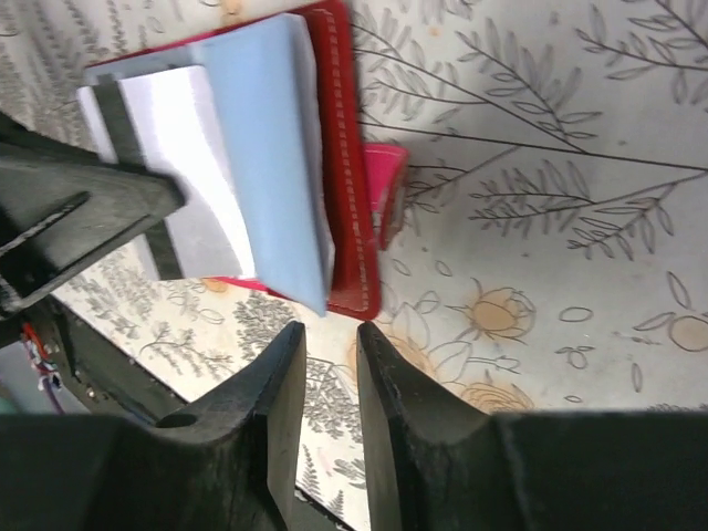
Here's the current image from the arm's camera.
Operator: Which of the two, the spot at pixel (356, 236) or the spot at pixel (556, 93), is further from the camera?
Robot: the spot at pixel (356, 236)
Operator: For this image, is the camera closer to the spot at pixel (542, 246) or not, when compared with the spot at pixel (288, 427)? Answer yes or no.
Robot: no
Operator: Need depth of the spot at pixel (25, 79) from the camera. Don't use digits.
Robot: twenty-eight centimetres
